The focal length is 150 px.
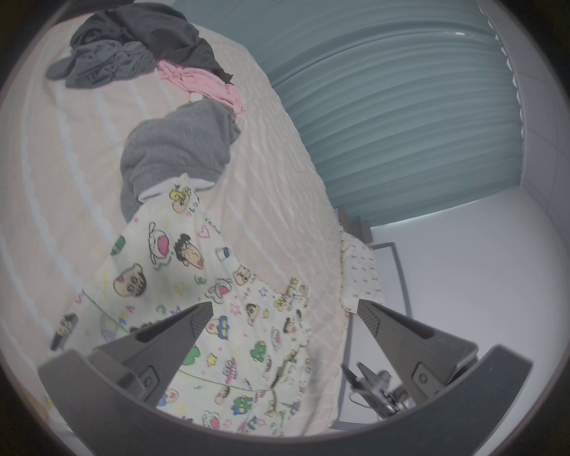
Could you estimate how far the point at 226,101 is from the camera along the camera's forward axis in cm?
32.2

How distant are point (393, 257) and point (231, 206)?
145.6cm

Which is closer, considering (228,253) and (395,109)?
(228,253)

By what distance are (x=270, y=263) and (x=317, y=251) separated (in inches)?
14.62

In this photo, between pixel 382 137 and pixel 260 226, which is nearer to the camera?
pixel 260 226

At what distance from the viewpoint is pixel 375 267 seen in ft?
3.857

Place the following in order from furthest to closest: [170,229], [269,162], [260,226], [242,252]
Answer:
[269,162] > [260,226] > [242,252] > [170,229]

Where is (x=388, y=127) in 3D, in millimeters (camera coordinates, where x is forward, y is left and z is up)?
(958, -846, 811)

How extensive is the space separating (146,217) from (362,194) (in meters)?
1.641

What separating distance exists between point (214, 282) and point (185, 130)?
239 mm

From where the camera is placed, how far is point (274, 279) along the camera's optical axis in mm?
395

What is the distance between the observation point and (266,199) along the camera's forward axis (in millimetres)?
455

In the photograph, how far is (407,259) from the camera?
1131 millimetres

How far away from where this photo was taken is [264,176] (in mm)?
476

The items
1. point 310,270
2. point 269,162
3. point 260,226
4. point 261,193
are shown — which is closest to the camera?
point 260,226

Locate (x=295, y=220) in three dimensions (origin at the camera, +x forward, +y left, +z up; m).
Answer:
(0.594, -0.046, 0.029)

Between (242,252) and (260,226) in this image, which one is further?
(260,226)

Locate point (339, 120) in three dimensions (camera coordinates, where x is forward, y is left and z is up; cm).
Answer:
(104.5, -44.5, 87.0)

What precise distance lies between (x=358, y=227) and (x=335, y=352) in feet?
4.051

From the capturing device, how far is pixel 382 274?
114.0 centimetres

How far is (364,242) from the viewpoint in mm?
1428

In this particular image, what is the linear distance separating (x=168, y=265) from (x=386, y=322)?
0.251 meters

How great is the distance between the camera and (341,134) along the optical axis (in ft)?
3.674
